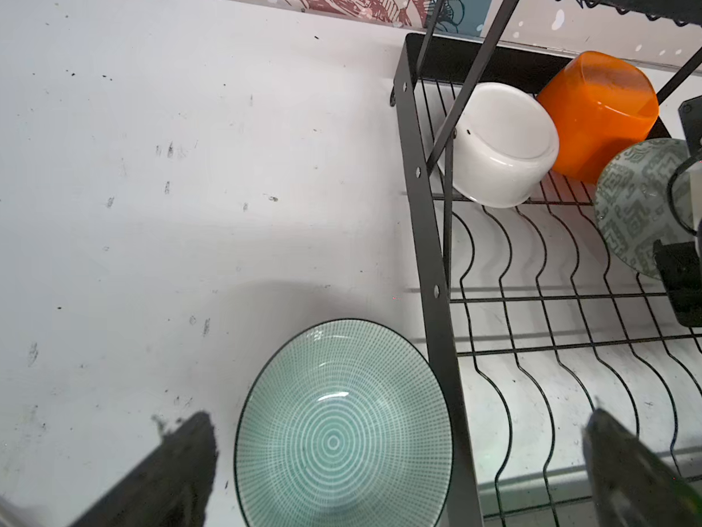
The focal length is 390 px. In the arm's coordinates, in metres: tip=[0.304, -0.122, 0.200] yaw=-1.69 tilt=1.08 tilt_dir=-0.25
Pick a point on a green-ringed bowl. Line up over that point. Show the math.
Green-ringed bowl: at (337, 443)
Spot straight below the gripper: (328, 467)
Error right in the picture: about 0.004 m
Error up in the picture: about 0.011 m
Picture right, in the arm's axes = (cos(yaw), sin(yaw)) = (cos(-1.69), sin(-1.69)) = (-0.119, -0.993)
Picture up, in the arm's axes = (-sin(yaw), cos(yaw)) = (0.993, -0.119)
Move = error right * picture right + error up * picture up = 0.004 * (-0.119, -0.993) + 0.011 * (0.993, -0.119) = (0.010, -0.005) m
Target = tip + move = (0.304, -0.122) + (0.010, -0.005) = (0.314, -0.127) m
Length of the move = sqrt(0.010^2 + (-0.005)^2) = 0.011 m
Already lined up (within 0.02 m)? 0.011 < 0.02, so yes
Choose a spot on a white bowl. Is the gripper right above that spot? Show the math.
White bowl: at (502, 145)
Spot straight below the gripper: (328, 467)
Error right in the picture: about 0.120 m
Error up in the picture: about 0.212 m
Picture right, in the arm's axes = (cos(yaw), sin(yaw)) = (cos(-1.69), sin(-1.69)) = (-0.119, -0.993)
Picture up, in the arm's axes = (-sin(yaw), cos(yaw)) = (0.993, -0.119)
Move = error right * picture right + error up * picture up = 0.120 * (-0.119, -0.993) + 0.212 * (0.993, -0.119) = (0.196, -0.144) m
Target = tip + move = (0.304, -0.122) + (0.196, -0.144) = (0.500, -0.266) m
Length of the move = sqrt(0.196^2 + (-0.144)^2) = 0.243 m
Lined up (within 0.02 m)? 0.243 >= 0.02, so no
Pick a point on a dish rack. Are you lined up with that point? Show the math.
Dish rack: at (436, 288)
Spot straight below the gripper: (328, 467)
Error right in the picture: about 0.061 m
Error up in the picture: about 0.095 m
Picture right, in the arm's axes = (cos(yaw), sin(yaw)) = (cos(-1.69), sin(-1.69)) = (-0.119, -0.993)
Picture up, in the arm's axes = (-sin(yaw), cos(yaw)) = (0.993, -0.119)
Move = error right * picture right + error up * picture up = 0.061 * (-0.119, -0.993) + 0.095 * (0.993, -0.119) = (0.087, -0.072) m
Target = tip + move = (0.304, -0.122) + (0.087, -0.072) = (0.391, -0.194) m
Length of the move = sqrt(0.087^2 + (-0.072)^2) = 0.113 m
Lined up (within 0.02 m)? 0.113 >= 0.02, so no
